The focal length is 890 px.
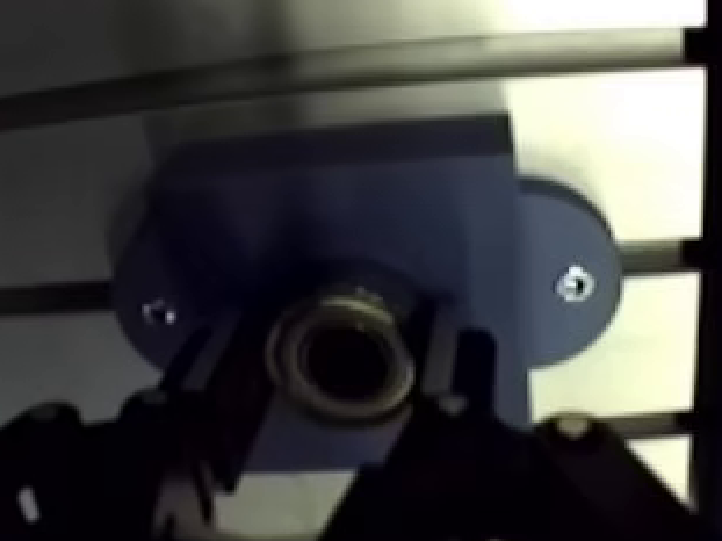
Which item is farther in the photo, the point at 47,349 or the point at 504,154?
the point at 47,349

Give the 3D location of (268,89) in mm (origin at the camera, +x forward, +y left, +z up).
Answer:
(192, 21, 39)

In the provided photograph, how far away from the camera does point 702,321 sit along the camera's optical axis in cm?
20.9

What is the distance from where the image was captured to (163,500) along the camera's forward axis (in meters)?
0.115

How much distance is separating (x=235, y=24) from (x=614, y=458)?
0.119 metres

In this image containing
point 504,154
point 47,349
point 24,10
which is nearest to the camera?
point 504,154

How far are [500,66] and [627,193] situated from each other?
40mm

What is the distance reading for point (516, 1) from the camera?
0.173 m

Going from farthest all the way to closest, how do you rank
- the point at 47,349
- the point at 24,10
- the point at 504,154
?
the point at 47,349
the point at 24,10
the point at 504,154

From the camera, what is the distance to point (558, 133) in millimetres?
186

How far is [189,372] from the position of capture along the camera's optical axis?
0.528 feet

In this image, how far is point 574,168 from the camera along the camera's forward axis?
19.0 centimetres

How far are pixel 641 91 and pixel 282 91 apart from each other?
7.7cm

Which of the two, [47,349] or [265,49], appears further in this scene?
[47,349]

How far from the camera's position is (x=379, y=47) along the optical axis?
0.605ft

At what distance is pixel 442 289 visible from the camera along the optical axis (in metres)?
0.179

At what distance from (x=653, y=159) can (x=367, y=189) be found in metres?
0.065

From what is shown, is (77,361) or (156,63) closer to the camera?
(156,63)

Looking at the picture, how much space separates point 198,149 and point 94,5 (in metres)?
0.040

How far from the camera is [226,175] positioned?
0.174 metres

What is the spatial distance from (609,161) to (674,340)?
50mm

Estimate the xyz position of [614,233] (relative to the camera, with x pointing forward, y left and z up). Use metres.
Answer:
(0.195, -0.057, 0.008)

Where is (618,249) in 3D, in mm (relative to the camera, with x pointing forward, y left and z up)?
(203, -60, 5)
